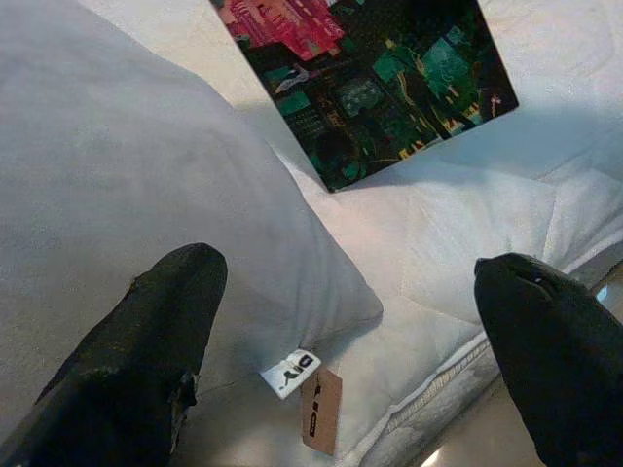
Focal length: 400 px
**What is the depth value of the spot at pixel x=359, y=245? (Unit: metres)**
0.297 metres

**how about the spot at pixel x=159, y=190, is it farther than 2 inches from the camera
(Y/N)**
Y

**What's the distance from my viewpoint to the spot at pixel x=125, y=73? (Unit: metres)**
0.189 metres

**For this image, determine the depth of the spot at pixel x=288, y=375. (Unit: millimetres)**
190 millimetres

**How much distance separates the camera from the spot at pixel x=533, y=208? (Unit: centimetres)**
31.5 centimetres

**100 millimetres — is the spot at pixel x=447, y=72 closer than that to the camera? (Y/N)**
N

